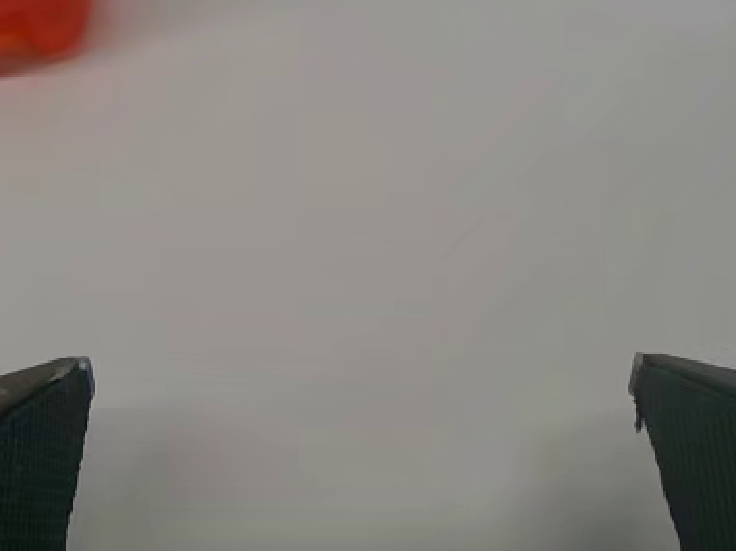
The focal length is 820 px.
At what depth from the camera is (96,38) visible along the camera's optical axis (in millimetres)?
207

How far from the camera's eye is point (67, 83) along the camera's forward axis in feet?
0.64

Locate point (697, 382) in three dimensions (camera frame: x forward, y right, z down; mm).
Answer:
(91, 35, 12)

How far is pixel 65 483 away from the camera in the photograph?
0.286 ft

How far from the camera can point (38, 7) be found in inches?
7.38

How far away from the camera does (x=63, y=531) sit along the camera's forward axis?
0.281 ft

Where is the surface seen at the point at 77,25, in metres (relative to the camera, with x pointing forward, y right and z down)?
(0.202, -0.073, -0.063)

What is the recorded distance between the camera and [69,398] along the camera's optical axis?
91mm

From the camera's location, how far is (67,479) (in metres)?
0.09

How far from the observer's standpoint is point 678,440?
0.309ft

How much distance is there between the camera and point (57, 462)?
0.280 ft
